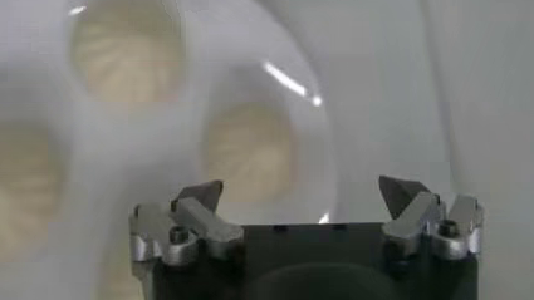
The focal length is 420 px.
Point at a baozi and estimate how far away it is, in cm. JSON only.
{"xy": [249, 153], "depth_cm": 35.8}
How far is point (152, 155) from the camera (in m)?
0.316
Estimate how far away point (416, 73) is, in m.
0.486
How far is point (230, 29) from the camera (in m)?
0.366
